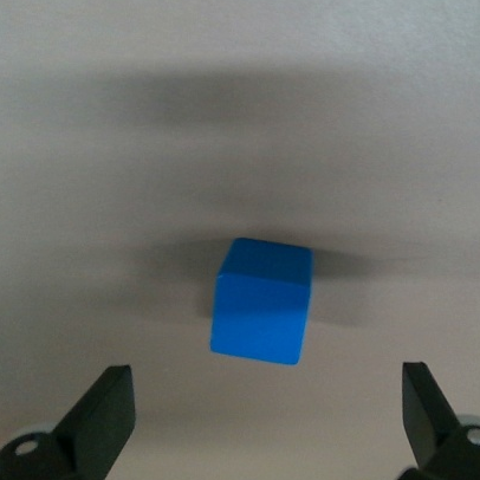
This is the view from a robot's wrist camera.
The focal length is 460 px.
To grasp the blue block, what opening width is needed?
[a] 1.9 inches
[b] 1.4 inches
a
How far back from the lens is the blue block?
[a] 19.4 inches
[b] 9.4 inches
b
